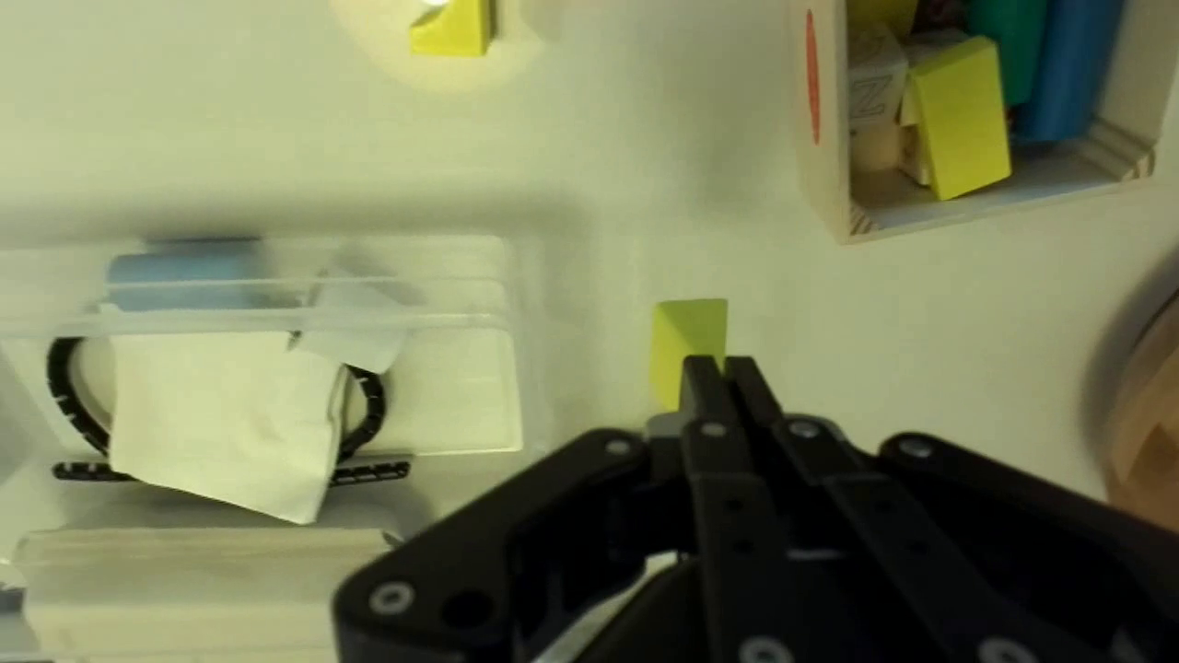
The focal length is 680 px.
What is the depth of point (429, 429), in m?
0.419
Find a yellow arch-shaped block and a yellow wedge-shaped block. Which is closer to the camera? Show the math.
Yellow arch-shaped block: pixel (471, 33), depth: about 26.8 cm
Yellow wedge-shaped block: pixel (682, 335), depth: about 19.5 cm
Compare the depths: 19.5 < 26.8
Closer: yellow wedge-shaped block
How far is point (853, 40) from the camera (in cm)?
28.0
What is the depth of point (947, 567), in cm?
8.4
